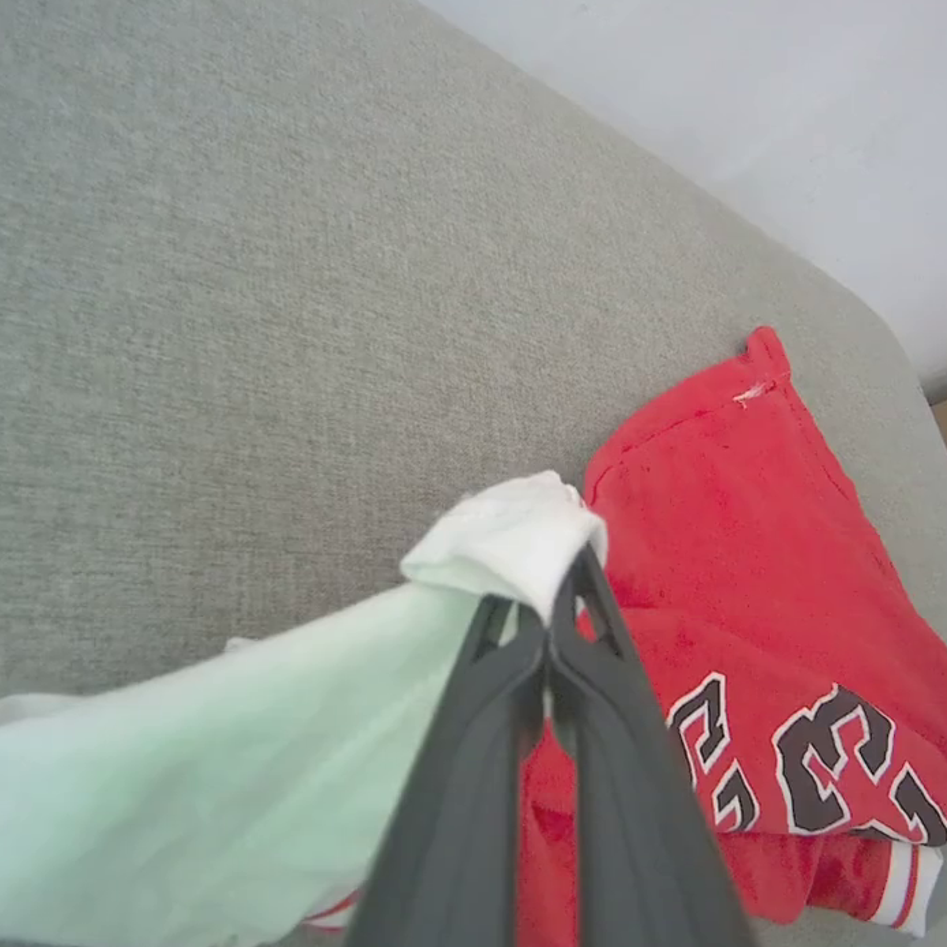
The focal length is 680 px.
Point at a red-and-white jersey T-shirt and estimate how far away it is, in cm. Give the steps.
Position in the image: (863, 760)
Endpoints: (619, 428), (938, 865)
Apparent size = sqrt((938 - 619)^2 + (865 - 428)^2) = 541 px
True size: about 22.3 cm
Distance = focal length * true size / apparent size = 680 * 22.3 / 541 = 28.0 cm
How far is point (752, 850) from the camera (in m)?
0.217
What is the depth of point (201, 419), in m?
0.167
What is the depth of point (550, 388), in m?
0.254
